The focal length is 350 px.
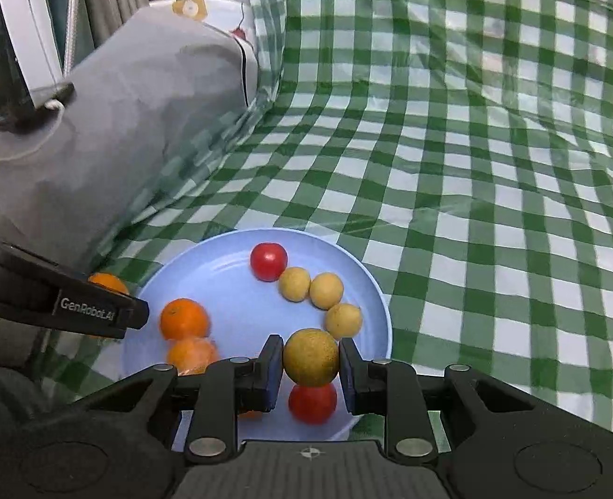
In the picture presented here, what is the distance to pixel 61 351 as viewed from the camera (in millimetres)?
252

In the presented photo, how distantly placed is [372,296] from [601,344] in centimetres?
21.2

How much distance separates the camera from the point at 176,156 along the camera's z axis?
0.396 m

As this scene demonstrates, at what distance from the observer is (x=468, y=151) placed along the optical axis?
1.341ft

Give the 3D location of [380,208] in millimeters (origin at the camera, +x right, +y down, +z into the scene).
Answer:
(75, -42, 353)

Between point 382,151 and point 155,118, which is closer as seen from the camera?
point 155,118

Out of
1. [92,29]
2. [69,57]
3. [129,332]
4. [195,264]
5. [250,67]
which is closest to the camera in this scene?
[129,332]

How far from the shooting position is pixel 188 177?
399mm

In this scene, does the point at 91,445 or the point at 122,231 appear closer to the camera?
the point at 91,445

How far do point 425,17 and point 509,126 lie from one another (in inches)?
8.28

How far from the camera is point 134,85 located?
336mm

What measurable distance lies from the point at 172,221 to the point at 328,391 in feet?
0.797

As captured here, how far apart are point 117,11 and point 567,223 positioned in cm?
98.6

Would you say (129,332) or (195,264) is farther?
(195,264)

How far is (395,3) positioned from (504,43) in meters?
0.179

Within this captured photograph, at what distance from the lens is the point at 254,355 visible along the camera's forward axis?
0.246 meters

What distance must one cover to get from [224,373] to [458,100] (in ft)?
1.675

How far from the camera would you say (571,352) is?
21.6 centimetres

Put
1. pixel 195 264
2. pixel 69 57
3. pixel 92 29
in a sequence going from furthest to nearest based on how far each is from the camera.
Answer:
pixel 92 29
pixel 69 57
pixel 195 264

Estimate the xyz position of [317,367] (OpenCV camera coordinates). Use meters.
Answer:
(0.004, 0.043, 0.123)

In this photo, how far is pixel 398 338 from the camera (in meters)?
0.250

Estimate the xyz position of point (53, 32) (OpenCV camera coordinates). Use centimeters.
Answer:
(-67.3, -58.6, 61.9)

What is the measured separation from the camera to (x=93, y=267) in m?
0.306
